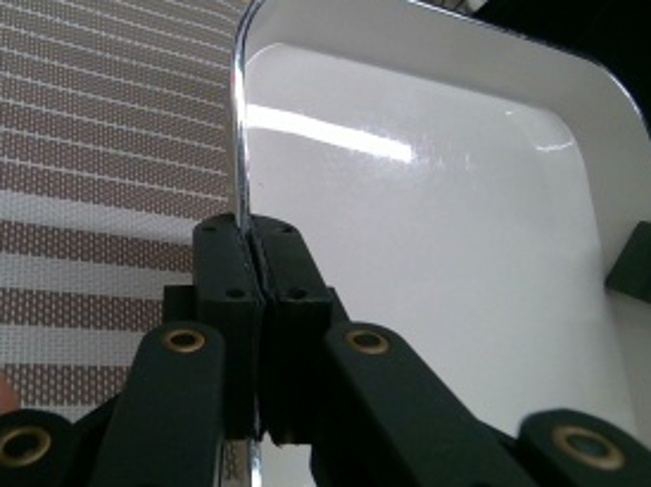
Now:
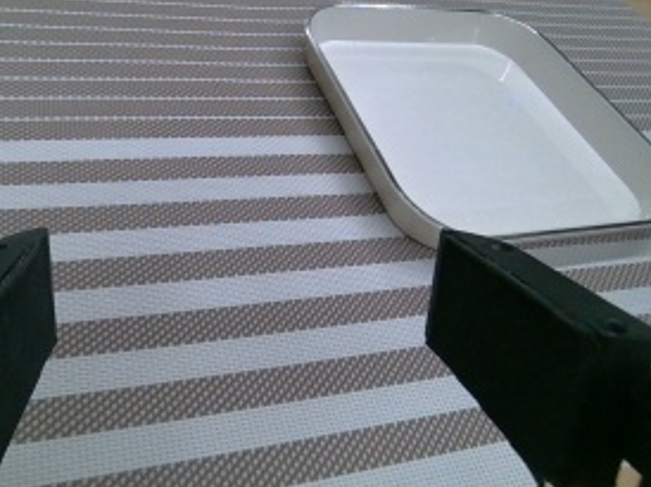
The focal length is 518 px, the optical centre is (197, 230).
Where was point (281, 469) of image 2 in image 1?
out of view
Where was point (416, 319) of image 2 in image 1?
hidden
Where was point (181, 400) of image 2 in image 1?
out of view
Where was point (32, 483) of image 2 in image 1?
out of view
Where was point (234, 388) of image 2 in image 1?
out of view
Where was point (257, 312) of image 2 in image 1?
out of view
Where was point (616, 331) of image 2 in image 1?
on the gripper
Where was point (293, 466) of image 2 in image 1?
out of view
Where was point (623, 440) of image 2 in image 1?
on the gripper
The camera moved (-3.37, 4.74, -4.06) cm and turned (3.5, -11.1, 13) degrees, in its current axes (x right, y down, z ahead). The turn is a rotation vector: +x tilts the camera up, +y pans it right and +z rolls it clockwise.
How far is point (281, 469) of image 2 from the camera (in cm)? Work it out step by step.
In image 1: out of view, so can't triangulate
Estimated depth ≈ 14.7 cm
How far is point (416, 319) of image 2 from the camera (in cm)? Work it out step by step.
In image 1: hidden, so can't triangulate
Estimated depth ≈ 18.5 cm
